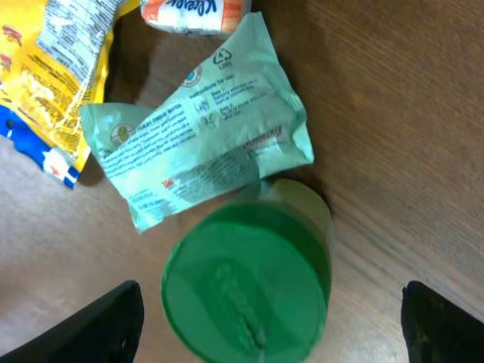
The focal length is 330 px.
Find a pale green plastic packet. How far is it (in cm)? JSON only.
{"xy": [182, 151], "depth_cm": 15.8}
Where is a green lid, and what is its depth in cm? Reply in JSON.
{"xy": [246, 276], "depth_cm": 12.0}
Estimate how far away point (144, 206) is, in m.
0.184
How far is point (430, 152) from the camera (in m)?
0.176
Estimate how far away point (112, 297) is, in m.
0.080
